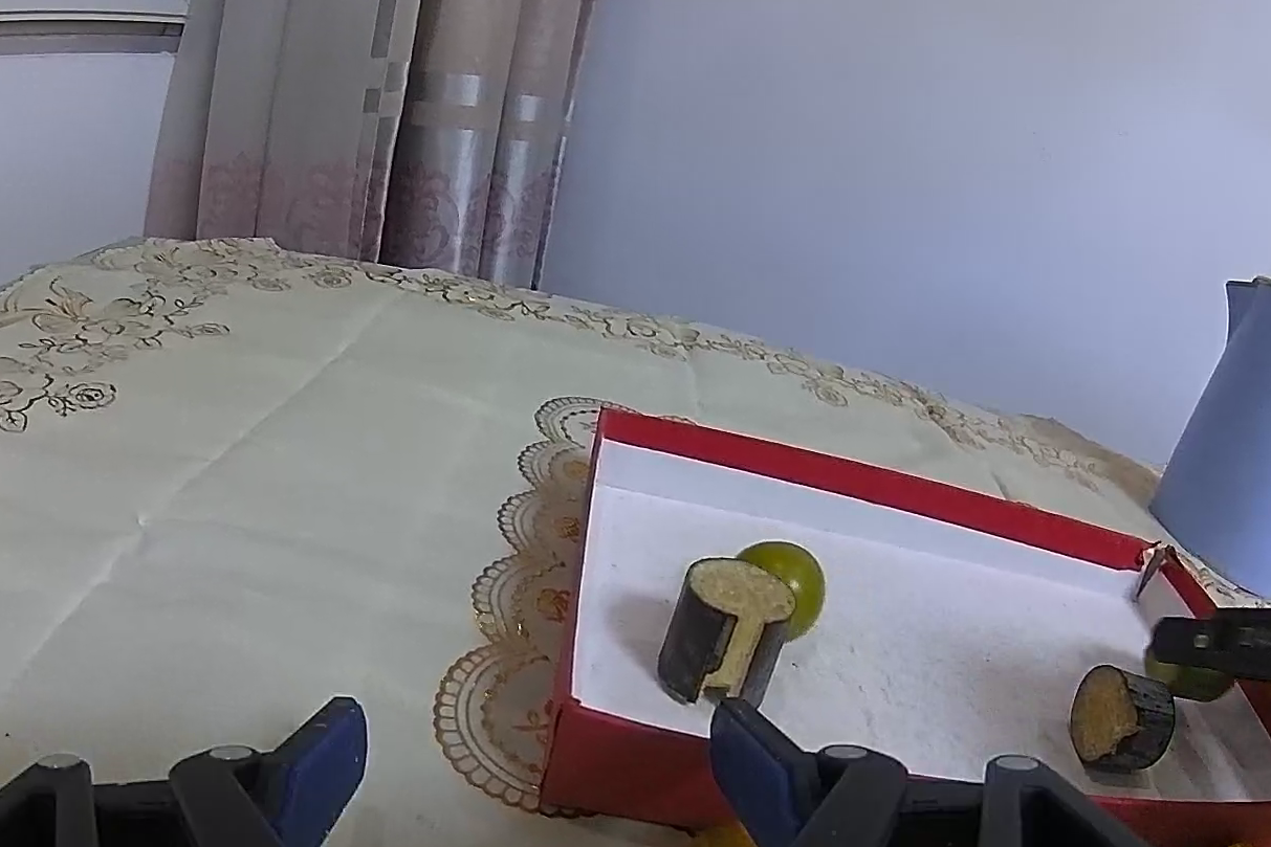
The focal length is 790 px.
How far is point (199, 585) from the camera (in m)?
0.230
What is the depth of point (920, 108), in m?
0.930
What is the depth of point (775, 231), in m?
1.117
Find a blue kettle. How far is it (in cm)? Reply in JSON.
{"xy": [1213, 487], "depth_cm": 43.3}
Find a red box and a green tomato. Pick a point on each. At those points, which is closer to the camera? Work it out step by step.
Red box: pixel (626, 766), depth ≈ 17.4 cm
Green tomato: pixel (788, 562), depth ≈ 24.5 cm
Compare the depths: 17.4 < 24.5
Answer: red box
